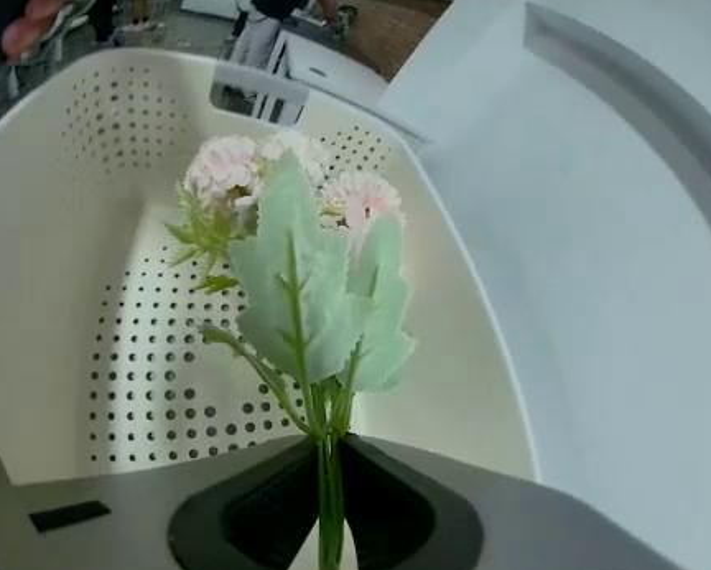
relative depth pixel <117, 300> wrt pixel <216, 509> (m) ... 0.109
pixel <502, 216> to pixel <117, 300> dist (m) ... 1.066
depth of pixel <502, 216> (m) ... 0.865
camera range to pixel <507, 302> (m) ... 0.635
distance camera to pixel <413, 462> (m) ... 0.076
